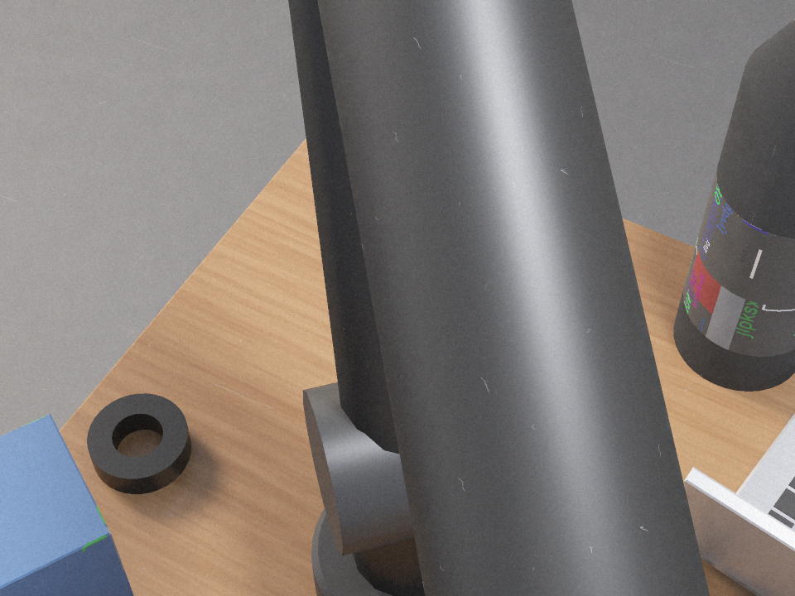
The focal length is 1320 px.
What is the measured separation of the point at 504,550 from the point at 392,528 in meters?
0.366

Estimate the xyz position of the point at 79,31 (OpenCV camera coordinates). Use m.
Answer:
(-0.540, -0.454, 2.248)

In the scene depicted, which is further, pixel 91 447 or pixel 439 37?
pixel 91 447

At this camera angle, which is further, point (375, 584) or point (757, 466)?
point (757, 466)

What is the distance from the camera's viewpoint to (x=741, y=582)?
784mm

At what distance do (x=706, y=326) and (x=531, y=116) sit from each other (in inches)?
22.03

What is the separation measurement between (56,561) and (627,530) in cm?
34.1

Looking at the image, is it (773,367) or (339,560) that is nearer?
(339,560)

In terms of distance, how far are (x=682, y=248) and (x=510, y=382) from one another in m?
0.678

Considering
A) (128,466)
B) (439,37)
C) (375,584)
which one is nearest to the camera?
(439,37)

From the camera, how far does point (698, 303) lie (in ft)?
2.760

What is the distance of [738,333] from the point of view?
82.8 centimetres

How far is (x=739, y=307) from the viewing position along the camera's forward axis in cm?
81.0

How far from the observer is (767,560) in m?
0.665

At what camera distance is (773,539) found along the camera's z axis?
1.988ft

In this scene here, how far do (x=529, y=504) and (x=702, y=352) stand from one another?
59.7cm

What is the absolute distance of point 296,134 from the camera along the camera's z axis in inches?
82.57

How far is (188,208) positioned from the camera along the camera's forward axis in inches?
78.81

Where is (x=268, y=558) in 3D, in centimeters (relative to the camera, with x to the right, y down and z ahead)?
(-7.8, 15.7, 79.9)

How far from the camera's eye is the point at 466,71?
1.031ft

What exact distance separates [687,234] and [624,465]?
172.2 cm

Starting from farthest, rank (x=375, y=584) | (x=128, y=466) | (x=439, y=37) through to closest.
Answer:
(x=128, y=466), (x=375, y=584), (x=439, y=37)

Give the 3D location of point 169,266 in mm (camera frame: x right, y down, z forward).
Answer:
(-333, -45, 1932)
